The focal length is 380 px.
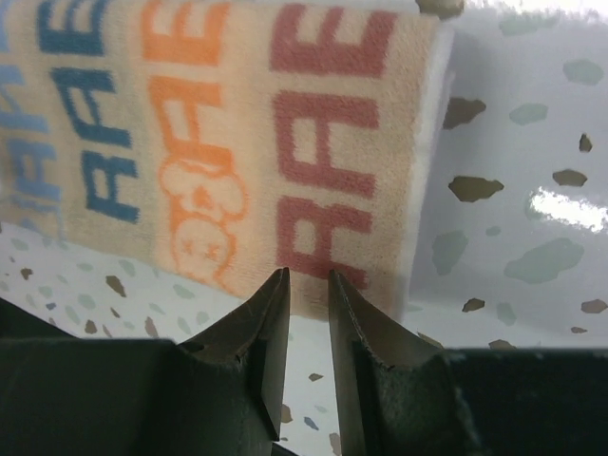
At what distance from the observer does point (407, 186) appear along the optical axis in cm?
13.1

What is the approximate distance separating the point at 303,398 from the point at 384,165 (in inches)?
6.57

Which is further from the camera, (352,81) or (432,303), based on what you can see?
(432,303)

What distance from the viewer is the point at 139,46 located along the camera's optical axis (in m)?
0.150

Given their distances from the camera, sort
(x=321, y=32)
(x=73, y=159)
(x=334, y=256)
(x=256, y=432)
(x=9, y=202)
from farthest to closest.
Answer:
(x=9, y=202) > (x=73, y=159) > (x=334, y=256) > (x=321, y=32) > (x=256, y=432)

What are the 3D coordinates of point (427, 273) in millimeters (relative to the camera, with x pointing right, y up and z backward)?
(52, -18, -168)

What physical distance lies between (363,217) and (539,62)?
7.8cm

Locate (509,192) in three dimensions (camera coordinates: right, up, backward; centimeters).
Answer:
(7.5, 1.6, -14.1)

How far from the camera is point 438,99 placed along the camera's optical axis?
116mm

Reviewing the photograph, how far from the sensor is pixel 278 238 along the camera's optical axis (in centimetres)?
16.3

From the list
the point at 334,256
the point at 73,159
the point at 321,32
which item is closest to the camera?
the point at 321,32

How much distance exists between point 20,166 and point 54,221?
4.0 centimetres

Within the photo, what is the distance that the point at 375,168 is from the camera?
5.23 inches

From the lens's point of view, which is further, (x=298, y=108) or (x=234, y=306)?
(x=234, y=306)

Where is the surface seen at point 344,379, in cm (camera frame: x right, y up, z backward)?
(0.8, -3.6, -9.3)

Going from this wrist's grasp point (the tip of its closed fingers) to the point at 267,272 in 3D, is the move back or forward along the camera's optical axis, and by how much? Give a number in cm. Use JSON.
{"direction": "forward", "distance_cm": 2.2}

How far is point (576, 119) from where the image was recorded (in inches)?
4.88

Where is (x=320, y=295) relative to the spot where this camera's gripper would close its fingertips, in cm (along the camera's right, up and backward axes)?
(0.5, -0.9, -1.5)

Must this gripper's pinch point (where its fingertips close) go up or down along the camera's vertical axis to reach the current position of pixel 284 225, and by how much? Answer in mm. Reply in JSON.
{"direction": "up", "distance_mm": 21}

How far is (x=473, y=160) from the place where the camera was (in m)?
0.142

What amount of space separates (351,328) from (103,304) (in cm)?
26.1

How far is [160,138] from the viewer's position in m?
0.171

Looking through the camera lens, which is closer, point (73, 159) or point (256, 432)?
point (256, 432)

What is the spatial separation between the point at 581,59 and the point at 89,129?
0.211 meters

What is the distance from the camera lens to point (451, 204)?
0.152m

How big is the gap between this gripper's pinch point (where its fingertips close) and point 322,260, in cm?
1.2

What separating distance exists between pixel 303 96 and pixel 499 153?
75 mm
